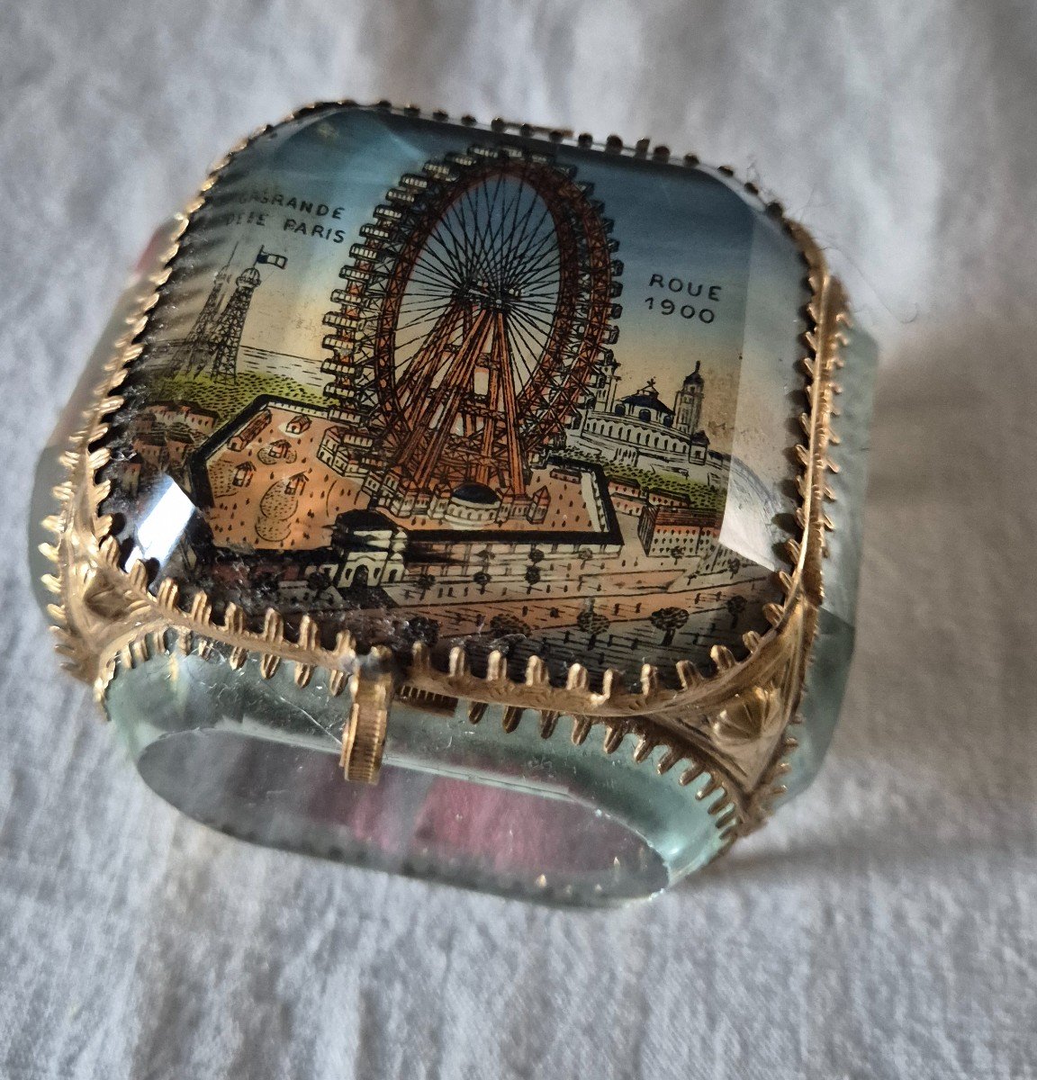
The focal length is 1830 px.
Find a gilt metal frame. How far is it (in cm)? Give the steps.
Position in the image: (641, 716)
Edge pixels: (41, 549), (814, 619)
Apparent size = sqrt((814 - 41)^2 + (619 - 549)^2) = 776 px
Actual size ≈ 6.4 cm
Distance = focal length * actual size / apparent size = 1830 * 6.4 / 776 = 15.1 cm
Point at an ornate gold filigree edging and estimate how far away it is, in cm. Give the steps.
Position in the image: (460, 673)
Edge pixels: (55, 533), (827, 522)
Apparent size = sqrt((827 - 55)^2 + (533 - 522)^2) = 772 px
Actual size ≈ 6.3 cm
Distance = focal length * actual size / apparent size = 1830 * 6.3 / 772 = 14.9 cm
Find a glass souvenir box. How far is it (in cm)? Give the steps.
Position in the image: (468, 504)
Edge pixels: (53, 439), (857, 562)
Apparent size = sqrt((857 - 53)^2 + (562 - 439)^2) = 813 px
Actual size ≈ 6.9 cm
Distance = focal length * actual size / apparent size = 1830 * 6.9 / 813 = 15.5 cm
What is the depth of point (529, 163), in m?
0.166
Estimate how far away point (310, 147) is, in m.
0.166
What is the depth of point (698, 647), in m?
0.146
